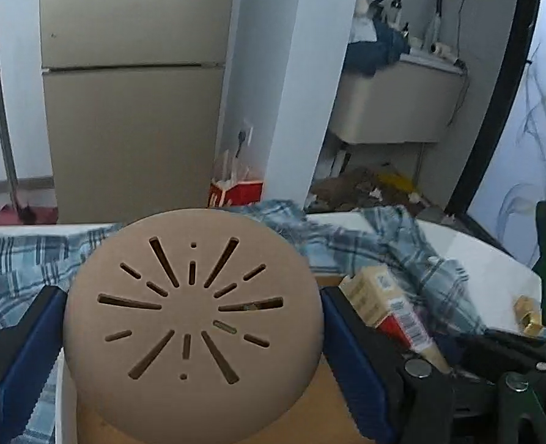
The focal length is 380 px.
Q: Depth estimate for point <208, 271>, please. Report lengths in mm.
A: 107 millimeters.
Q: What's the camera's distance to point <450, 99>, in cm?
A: 163.4 centimeters.
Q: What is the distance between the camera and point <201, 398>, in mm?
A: 87 millimeters.
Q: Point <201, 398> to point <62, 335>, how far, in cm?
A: 4.5 centimeters.
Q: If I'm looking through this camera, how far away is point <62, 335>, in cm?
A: 9.4 centimeters.
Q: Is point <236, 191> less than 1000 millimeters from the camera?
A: No.
